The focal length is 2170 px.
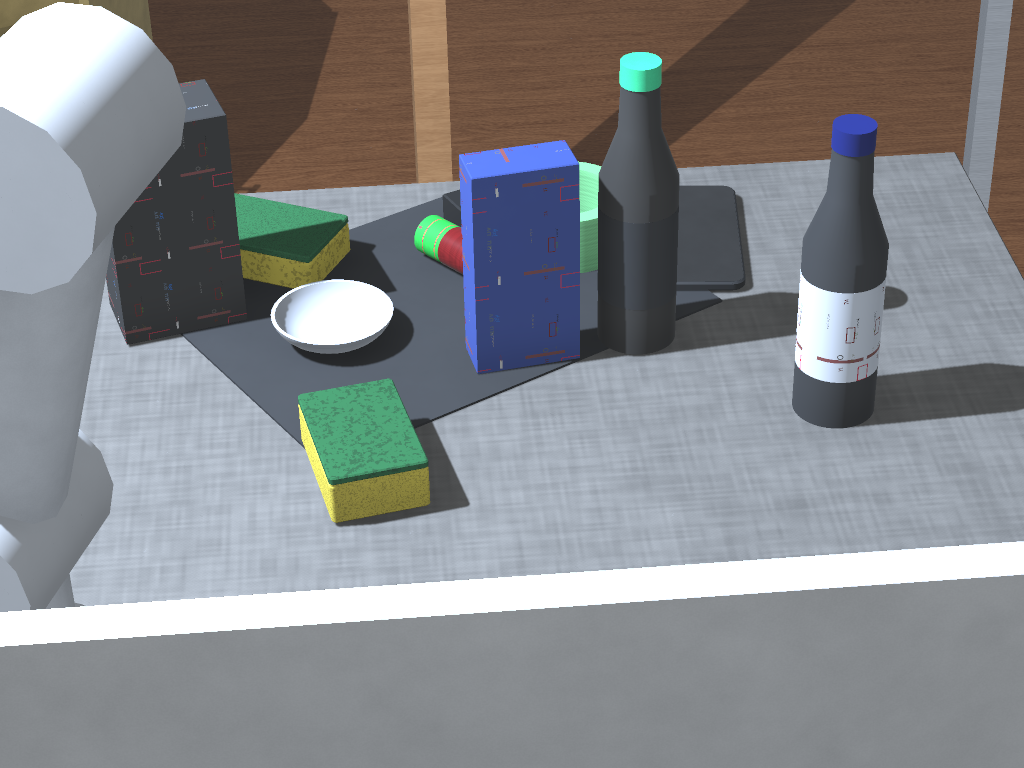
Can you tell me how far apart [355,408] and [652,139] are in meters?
0.289

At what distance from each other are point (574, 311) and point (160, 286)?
1.044 feet

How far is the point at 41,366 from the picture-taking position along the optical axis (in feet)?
3.733

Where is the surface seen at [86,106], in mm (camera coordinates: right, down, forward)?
(-206, -134, 1049)

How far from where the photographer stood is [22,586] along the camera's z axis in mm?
1194

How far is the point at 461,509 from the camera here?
4.911 feet

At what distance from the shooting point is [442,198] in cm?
185.6

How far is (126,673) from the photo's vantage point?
81.7 cm

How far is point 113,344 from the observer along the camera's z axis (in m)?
1.679

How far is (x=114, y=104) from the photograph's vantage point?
1067mm

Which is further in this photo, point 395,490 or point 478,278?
point 478,278

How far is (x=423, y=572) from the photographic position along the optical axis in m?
1.441

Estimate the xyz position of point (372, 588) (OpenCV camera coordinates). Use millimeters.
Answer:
(-53, 78, 829)

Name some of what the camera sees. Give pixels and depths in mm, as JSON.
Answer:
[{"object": "box", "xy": [181, 236], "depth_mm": 1640}, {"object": "sponge", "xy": [364, 450], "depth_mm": 1486}]

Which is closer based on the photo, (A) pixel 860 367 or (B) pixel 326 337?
(A) pixel 860 367

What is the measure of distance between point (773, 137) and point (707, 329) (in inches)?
83.60

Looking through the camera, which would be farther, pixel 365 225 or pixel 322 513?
pixel 365 225

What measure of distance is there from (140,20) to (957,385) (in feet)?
6.778
